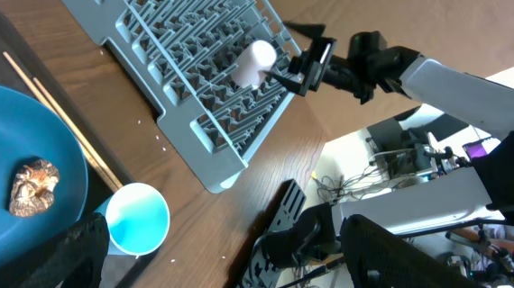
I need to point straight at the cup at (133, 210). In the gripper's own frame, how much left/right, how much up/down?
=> 117 millimeters to the left, 183 millimeters down.
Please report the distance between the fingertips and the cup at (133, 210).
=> 302 millimeters.
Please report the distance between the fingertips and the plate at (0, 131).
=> 340 millimeters.
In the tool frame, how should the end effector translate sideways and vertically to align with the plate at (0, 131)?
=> 253 millimeters to the left, 75 millimeters down.
